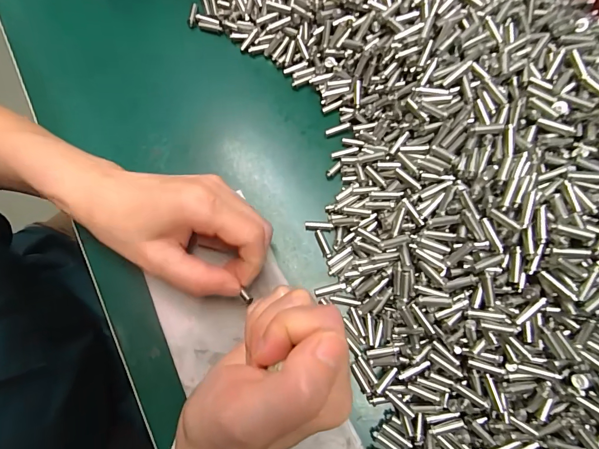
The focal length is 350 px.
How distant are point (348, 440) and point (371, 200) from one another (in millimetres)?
155

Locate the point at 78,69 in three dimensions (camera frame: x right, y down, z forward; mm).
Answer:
(-236, -165, 374)

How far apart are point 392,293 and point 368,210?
0.190 feet

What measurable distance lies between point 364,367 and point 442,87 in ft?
0.631

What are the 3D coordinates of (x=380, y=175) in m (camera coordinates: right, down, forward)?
(0.058, -0.035, 0.249)

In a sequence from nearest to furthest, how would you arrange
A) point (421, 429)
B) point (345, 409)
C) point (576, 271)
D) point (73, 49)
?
point (345, 409)
point (576, 271)
point (421, 429)
point (73, 49)

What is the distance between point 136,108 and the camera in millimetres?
409

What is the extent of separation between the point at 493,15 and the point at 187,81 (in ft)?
1.013

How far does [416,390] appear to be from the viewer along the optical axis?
0.695 ft

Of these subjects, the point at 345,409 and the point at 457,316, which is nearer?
the point at 345,409

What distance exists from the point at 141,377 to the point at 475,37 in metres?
0.318

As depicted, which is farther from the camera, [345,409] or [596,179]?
[596,179]

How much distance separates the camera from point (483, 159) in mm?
216

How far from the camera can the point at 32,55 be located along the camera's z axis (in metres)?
0.352

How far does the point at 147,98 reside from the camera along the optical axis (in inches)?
15.97

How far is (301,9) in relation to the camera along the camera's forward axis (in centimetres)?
27.9

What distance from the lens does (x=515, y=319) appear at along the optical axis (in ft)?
0.647

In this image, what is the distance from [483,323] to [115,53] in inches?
16.59

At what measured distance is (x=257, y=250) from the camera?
0.659 ft

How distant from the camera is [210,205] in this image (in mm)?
191

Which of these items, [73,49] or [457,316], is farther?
[73,49]

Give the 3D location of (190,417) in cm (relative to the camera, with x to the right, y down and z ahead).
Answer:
(-4.6, 8.2, 14.8)

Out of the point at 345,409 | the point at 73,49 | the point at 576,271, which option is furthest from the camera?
the point at 73,49
